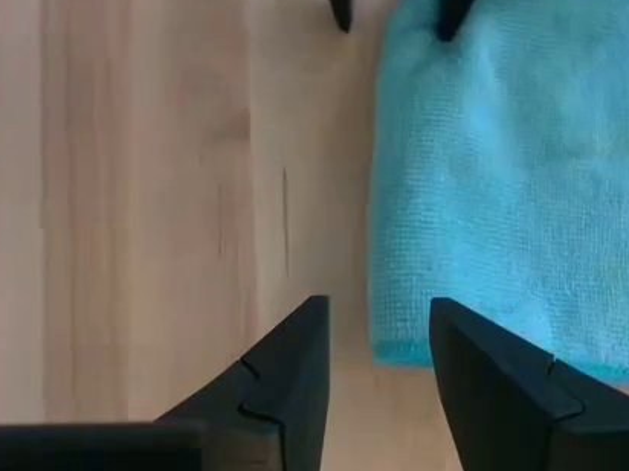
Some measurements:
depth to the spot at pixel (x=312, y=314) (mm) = 94
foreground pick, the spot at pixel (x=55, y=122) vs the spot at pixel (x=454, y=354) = spot at pixel (x=454, y=354)
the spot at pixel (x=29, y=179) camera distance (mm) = 180
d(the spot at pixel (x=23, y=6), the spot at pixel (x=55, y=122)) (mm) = 50
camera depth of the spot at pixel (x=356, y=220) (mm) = 176
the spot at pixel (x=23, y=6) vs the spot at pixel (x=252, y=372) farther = spot at pixel (x=23, y=6)
